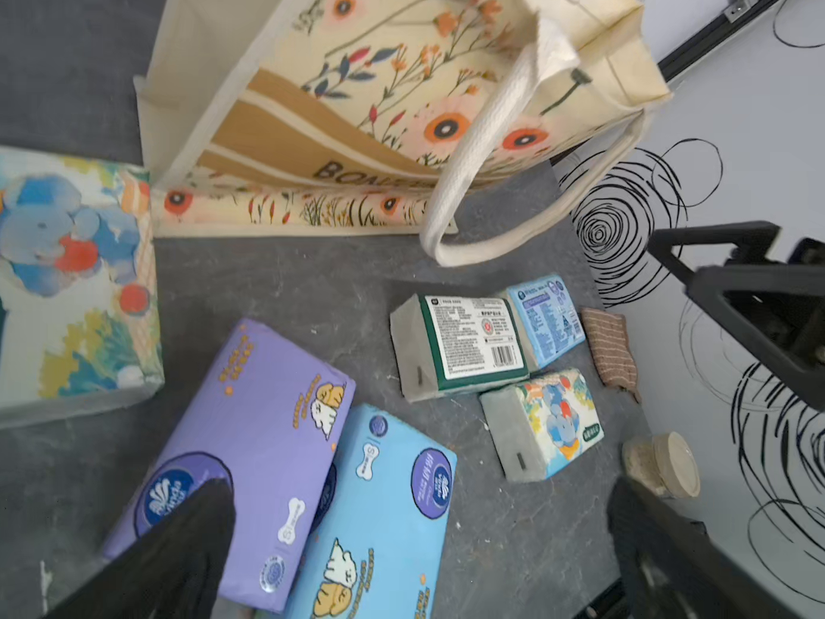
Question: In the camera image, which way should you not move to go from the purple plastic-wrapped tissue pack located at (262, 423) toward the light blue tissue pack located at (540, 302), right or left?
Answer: Left.

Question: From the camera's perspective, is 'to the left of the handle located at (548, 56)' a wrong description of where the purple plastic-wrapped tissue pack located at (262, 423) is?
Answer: No.

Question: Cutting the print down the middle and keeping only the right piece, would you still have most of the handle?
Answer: Yes.

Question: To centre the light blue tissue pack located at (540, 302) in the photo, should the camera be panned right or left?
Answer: Right.

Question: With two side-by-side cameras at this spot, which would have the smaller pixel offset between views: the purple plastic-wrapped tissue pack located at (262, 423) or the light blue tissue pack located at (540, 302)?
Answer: The light blue tissue pack.

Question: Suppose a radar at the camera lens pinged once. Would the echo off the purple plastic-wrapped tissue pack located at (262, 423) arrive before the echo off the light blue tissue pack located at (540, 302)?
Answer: Yes.

